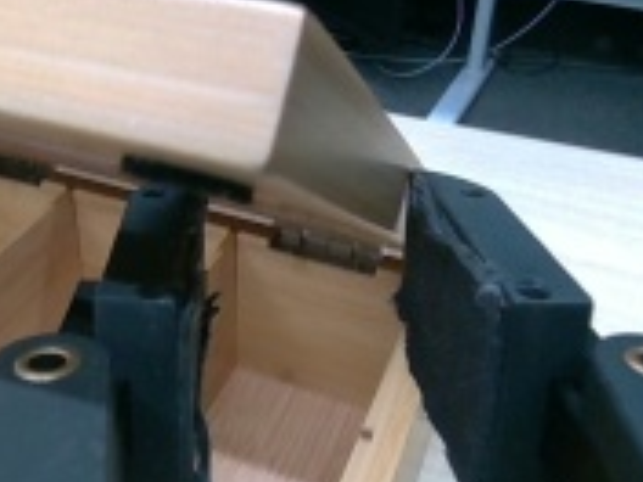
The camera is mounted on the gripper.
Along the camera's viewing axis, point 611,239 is 43.1 cm out.
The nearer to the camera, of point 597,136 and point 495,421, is point 495,421.
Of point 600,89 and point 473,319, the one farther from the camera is point 600,89.
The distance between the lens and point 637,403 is 6.7 cm.
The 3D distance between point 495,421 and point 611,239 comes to 37.6 cm.
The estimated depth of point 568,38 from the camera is 224.9 cm.
